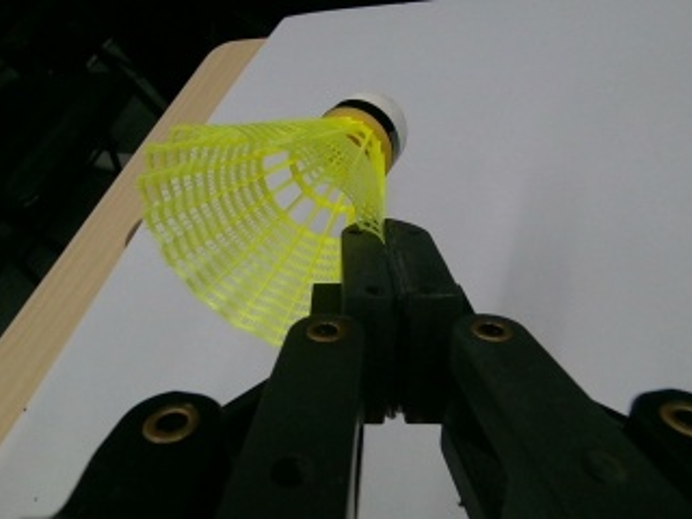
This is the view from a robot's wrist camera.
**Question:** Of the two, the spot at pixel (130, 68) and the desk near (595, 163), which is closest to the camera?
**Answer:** the desk near (595, 163)

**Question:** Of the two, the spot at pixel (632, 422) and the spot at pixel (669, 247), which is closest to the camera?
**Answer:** the spot at pixel (632, 422)

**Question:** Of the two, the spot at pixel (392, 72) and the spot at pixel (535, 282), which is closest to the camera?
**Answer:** the spot at pixel (535, 282)

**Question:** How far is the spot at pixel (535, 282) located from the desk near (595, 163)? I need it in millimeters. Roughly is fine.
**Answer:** ~83 mm

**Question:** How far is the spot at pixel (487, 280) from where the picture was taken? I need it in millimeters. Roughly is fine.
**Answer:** ~241 mm

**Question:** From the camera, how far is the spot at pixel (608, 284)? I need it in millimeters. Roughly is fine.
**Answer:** ~221 mm

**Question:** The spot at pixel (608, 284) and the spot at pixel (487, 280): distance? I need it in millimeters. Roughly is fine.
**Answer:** ~56 mm

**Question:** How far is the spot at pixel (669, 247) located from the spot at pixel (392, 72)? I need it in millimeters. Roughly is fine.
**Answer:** ~226 mm

